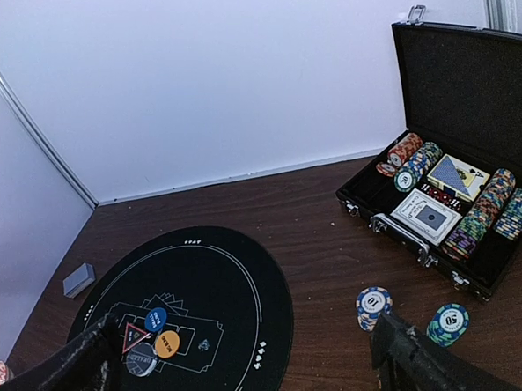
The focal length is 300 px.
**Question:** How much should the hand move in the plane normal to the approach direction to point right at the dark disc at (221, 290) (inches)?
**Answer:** left 1.6 in; down 10.6 in

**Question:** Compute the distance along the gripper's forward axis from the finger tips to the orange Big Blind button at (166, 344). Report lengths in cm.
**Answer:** around 21.1 cm

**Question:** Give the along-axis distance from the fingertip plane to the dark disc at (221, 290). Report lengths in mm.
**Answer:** around 291 mm

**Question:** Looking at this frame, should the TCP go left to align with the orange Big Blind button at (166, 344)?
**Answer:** yep

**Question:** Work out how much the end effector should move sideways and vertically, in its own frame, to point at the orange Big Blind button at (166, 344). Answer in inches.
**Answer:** left 5.0 in; down 12.8 in

